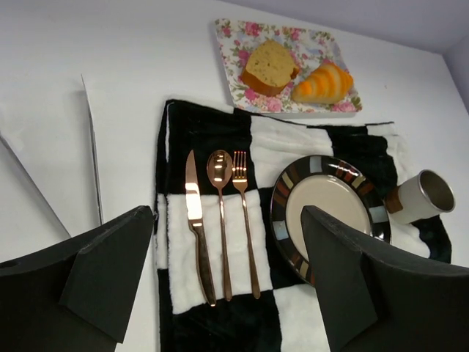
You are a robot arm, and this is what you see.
Someone who gets it right says the metal cup is on which side of the gripper in the camera view, left or right?
a: right
b: left
Answer: a
Should someone behind the camera, looking the same way, grab the metal cup with their right or left hand if they want to reach across their body?
a: right
b: left
Answer: b
